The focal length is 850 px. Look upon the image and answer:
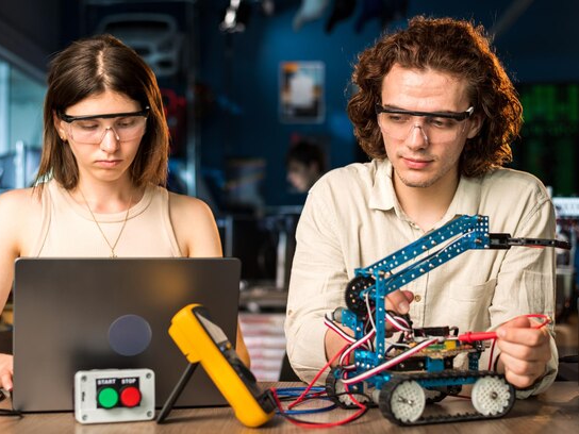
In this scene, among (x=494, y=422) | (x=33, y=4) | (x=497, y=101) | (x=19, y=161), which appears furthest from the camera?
(x=33, y=4)

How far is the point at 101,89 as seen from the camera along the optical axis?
6.03 ft

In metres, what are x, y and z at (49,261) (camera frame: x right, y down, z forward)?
(-0.37, 0.07, 1.32)

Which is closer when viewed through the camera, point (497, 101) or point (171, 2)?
point (497, 101)

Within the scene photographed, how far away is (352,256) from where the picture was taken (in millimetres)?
1876

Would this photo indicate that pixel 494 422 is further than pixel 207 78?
No

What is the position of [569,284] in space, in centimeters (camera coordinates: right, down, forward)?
(104, 25, 317)

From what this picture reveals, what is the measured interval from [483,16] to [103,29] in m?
2.99

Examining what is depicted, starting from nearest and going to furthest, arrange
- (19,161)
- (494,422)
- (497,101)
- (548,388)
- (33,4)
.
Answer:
(494,422)
(548,388)
(497,101)
(19,161)
(33,4)

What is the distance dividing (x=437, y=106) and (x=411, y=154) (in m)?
0.12

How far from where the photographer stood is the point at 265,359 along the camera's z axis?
398 centimetres

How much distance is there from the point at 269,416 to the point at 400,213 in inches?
28.5

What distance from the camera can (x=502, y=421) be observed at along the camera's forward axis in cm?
133

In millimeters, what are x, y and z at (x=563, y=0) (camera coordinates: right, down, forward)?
(2138, -1689, 6630)

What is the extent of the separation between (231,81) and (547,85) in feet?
8.12

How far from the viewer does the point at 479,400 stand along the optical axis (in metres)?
1.33

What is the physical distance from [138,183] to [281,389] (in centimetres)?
75

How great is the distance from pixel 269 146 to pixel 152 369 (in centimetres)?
552

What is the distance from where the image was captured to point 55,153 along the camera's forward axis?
197 cm

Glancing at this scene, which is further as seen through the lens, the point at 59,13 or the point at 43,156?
the point at 59,13

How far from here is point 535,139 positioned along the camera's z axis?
258 inches

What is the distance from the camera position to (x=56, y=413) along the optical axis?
4.45ft

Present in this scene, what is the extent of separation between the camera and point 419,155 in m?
1.68
